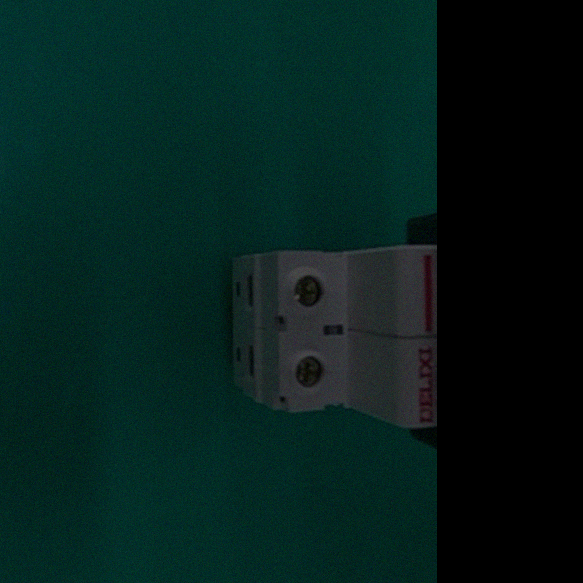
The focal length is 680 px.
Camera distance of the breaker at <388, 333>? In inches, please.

5.5 in or so.

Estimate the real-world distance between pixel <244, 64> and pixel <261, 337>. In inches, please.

It's about 3.4 in.

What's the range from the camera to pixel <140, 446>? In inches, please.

It's 7.4 in away.

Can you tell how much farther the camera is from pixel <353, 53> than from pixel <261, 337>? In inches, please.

It's 1.9 in farther away.

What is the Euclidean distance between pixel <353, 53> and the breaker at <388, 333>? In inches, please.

Estimated: 4.3 in.

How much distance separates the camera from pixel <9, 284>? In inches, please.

About 6.9 in.

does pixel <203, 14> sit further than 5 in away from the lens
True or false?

true

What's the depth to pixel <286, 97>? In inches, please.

Approximately 8.0 in.

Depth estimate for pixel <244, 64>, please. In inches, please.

Roughly 7.8 in.

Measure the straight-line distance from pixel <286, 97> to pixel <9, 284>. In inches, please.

Somewhere around 3.8 in.

